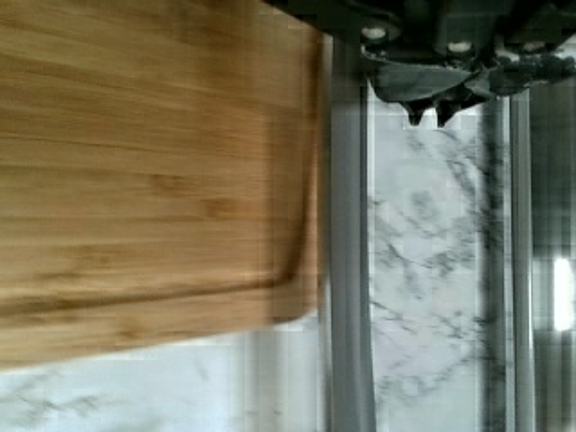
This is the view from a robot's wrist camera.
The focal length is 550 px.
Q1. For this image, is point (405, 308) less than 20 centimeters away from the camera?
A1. no

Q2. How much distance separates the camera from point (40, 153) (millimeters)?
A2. ~159 millimeters

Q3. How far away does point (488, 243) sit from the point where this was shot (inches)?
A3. ~13.2 inches

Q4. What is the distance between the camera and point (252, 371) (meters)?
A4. ~0.224 meters

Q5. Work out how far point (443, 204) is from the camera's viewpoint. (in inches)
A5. ~12.1 inches

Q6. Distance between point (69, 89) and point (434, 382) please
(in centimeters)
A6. ~23.3 centimeters

